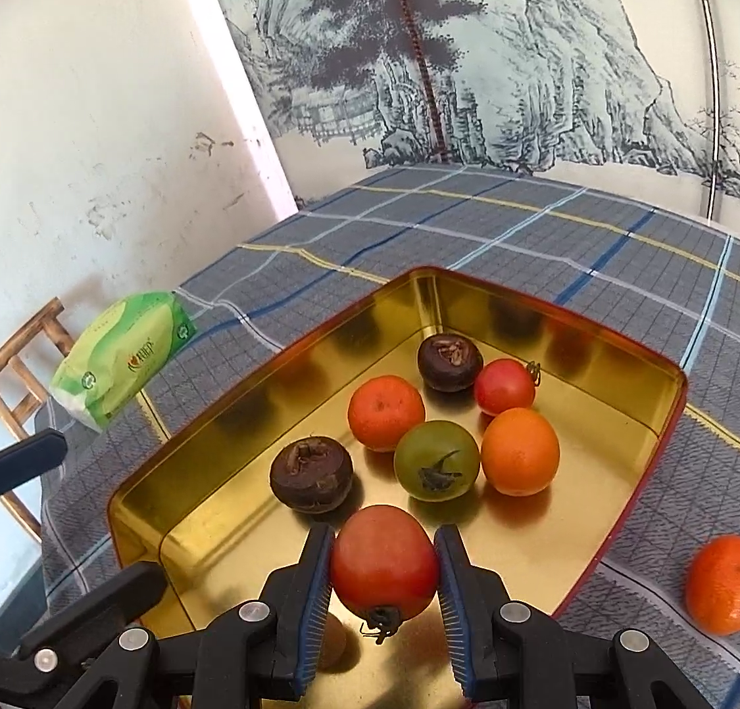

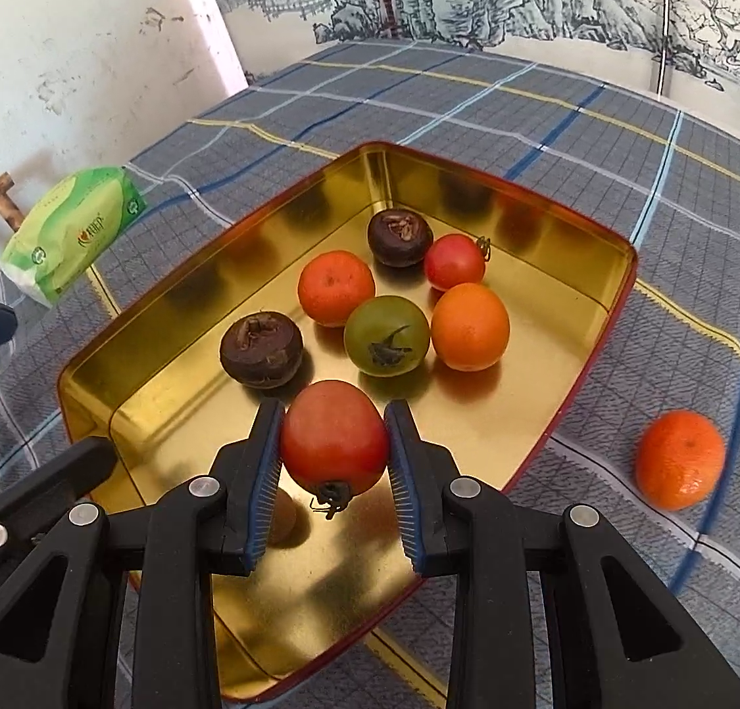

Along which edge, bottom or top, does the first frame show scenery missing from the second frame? Top
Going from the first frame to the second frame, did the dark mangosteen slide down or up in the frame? Up
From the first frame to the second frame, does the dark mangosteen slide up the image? Yes
